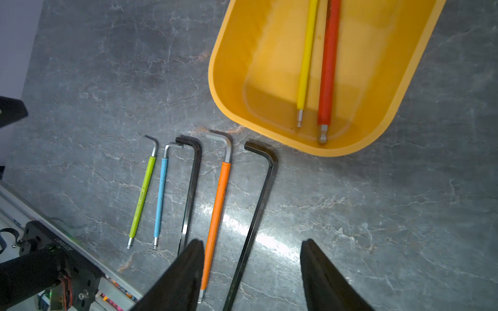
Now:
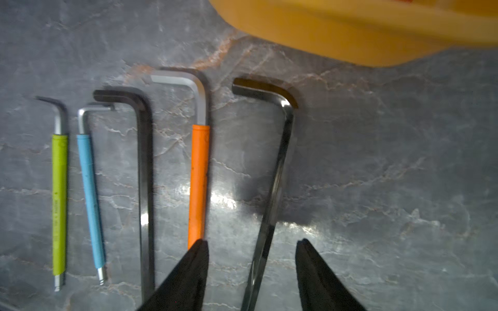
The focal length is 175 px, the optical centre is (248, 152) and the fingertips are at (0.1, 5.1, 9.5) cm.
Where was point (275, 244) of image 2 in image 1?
[258, 237]
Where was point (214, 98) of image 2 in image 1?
[235, 149]
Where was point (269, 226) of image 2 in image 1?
[255, 225]
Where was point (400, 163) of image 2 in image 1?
[331, 198]
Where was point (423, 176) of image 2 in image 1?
[344, 208]
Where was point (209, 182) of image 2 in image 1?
[226, 194]
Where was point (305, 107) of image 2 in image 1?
[281, 160]
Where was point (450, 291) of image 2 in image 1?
[363, 286]
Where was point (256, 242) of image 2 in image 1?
[247, 236]
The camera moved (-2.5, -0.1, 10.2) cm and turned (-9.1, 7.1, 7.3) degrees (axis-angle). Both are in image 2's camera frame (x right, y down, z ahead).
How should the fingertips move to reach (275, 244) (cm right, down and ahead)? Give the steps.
Match in image 1: (258, 237)
Lens distortion: small
With the camera's turn undone = (258, 237) rotated by (9.1, -7.1, -7.3) degrees = (245, 204)
Parallax in y = 204 - 244 = -40 px
Pixels from centre = 204 - 152 = 52 px
Depth = (focal length * move down - pixels from centre * move ahead) / parallax = (175 * (-0.1) - 52 * 10.2) / (-40) = (-17.5 - 530.4) / (-40) = -547.9 / (-40) = 13.7 cm
Right of the camera ≈ 2.1 cm
Down from the camera ≈ 6.7 cm
Offset = (right, down, depth) - fingertips = (2.1, 6.7, 13.7) - (0.1, 5.1, 9.5) = (2.0, 1.6, 4.2) cm
Between the fingers? no
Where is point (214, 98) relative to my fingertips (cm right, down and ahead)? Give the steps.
Match in image 1: (235, 149)
Lens distortion: small, but non-square pixels can throw off triangulation
Estimated depth ≈ 12.2 cm
Right of the camera ≈ -2.4 cm
Down from the camera ≈ -3.6 cm
Offset = (right, down, depth) - fingertips = (-2.4, -3.6, 12.2) - (0.1, 5.1, 9.5) = (-2.5, -8.7, 2.7) cm
Between the fingers? no
